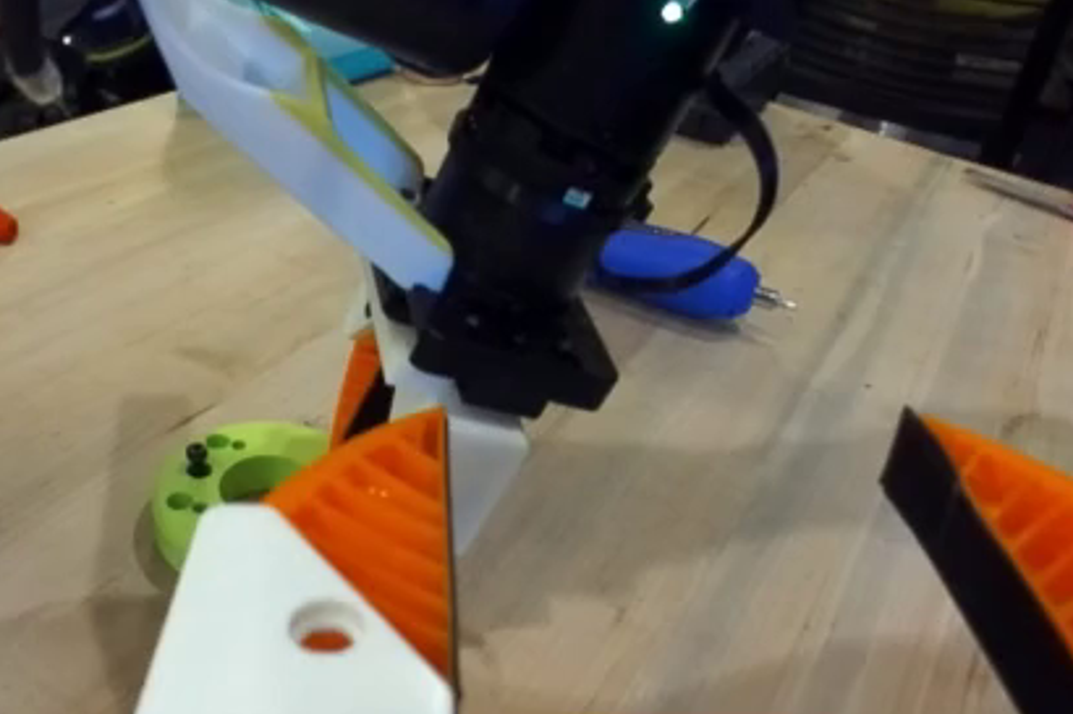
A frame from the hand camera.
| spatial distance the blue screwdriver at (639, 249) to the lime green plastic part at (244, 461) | 28.4cm |
